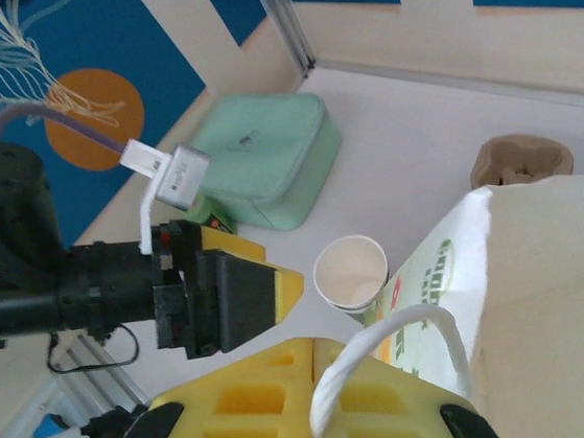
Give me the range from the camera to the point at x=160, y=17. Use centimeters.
67.8cm.

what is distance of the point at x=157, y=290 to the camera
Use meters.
0.254m.

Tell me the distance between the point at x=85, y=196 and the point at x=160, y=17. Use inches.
12.6in.

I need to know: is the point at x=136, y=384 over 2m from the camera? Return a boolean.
False

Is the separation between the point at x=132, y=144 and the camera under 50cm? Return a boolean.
True

